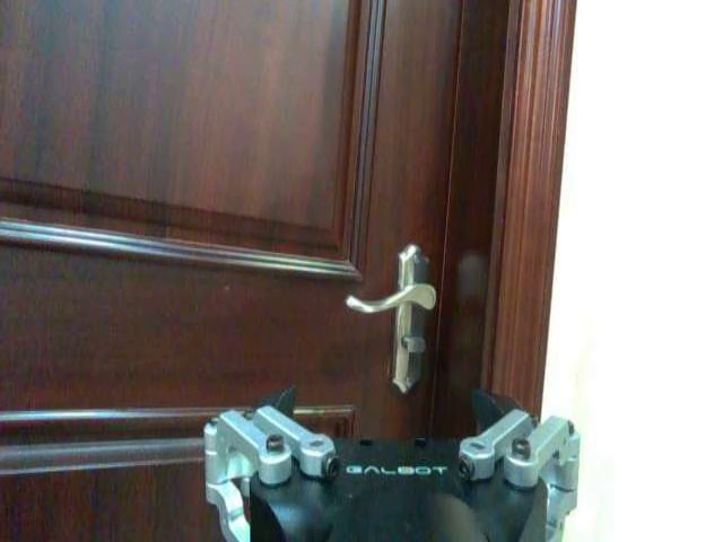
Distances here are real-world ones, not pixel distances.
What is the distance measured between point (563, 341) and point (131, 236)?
1.658 ft

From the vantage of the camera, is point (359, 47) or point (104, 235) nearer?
point (104, 235)

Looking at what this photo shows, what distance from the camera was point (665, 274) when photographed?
0.489 meters

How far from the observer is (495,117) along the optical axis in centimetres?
43.1

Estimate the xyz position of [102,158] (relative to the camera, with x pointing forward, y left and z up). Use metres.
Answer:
(0.358, 0.268, 0.086)

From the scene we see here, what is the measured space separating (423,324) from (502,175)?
168mm

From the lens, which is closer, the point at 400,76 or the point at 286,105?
the point at 286,105

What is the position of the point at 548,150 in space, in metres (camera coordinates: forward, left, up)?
(0.412, -0.200, 0.105)

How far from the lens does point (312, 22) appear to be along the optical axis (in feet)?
1.403

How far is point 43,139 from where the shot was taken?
13.42 inches

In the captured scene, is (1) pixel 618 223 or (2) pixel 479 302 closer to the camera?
(2) pixel 479 302

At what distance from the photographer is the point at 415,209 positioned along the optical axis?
1.592 ft

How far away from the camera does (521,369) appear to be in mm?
411

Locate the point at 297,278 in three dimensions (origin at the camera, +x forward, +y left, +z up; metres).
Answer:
(0.434, 0.087, -0.003)

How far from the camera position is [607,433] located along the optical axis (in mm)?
498

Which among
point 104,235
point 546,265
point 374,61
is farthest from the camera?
point 374,61

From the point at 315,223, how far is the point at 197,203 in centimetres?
13.1

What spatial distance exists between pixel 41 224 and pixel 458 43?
19.67 inches

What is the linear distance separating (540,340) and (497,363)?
0.053m

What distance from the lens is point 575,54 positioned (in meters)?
0.446

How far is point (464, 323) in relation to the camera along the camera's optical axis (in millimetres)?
453

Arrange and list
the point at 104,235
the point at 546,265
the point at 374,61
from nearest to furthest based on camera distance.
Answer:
the point at 104,235
the point at 546,265
the point at 374,61

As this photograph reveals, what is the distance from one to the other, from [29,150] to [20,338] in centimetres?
13.3
